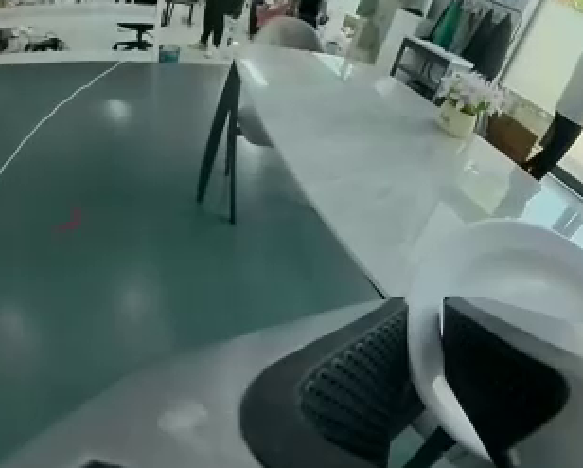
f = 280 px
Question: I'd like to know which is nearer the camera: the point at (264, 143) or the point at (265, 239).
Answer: the point at (264, 143)

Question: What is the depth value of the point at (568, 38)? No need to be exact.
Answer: about 1.5 metres

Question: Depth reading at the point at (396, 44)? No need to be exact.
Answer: about 3.0 metres

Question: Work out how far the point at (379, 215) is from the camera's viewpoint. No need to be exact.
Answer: about 0.4 metres

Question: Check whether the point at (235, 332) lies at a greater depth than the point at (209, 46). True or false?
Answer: false

